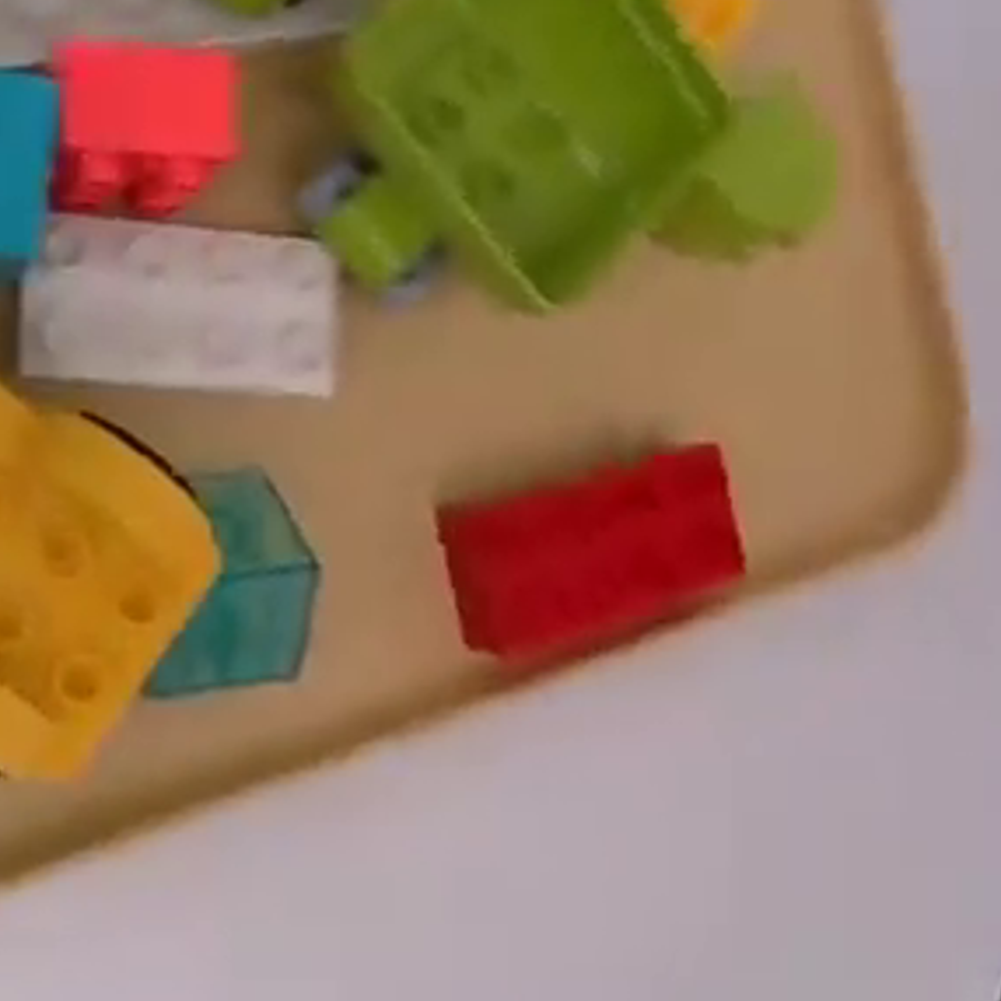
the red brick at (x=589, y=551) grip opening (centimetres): 4
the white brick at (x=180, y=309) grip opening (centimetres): 3
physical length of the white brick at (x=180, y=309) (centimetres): 6
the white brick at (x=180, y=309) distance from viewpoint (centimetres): 27
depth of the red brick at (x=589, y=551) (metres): 0.29
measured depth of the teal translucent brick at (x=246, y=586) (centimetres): 26
